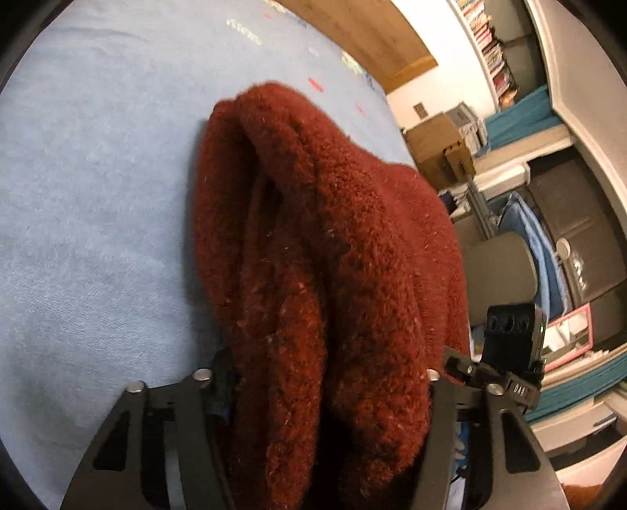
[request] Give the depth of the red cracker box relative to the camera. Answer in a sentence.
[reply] This image doesn't seem to have a red cracker box in it.
[request] At which pixel can you see the folded dark red knitted garment, and how far away, in inches?
[reply] (x=333, y=251), 3.1 in
[request] Report the depth value at the grey chair. Tell me briefly.
[reply] It's about 37.9 in away.
[request] What is the depth value of the spot at (x=218, y=193)? Tell me briefly.
[reply] Around 4.7 in.
